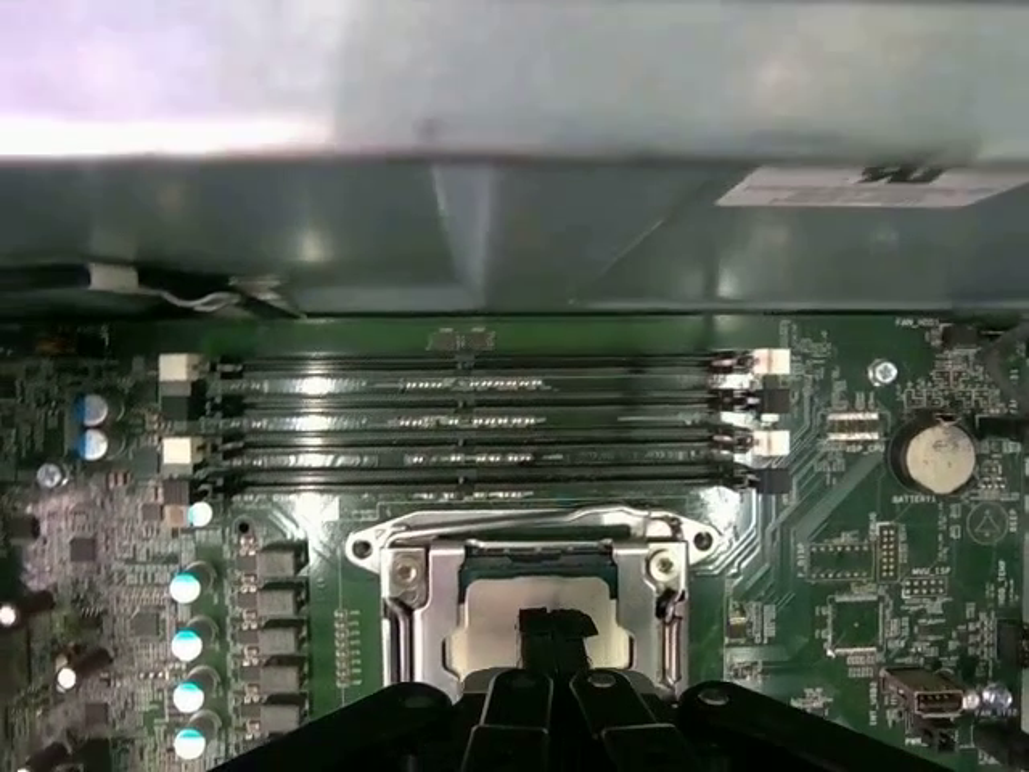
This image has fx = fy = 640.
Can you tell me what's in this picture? A robot gripper is positioned over a computer motherboard, with a processor in its metal socket, a row of memory slots and a round coin battery in view.
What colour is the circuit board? Green
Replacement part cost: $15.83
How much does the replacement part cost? $15.83
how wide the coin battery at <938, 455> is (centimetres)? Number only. 2.3
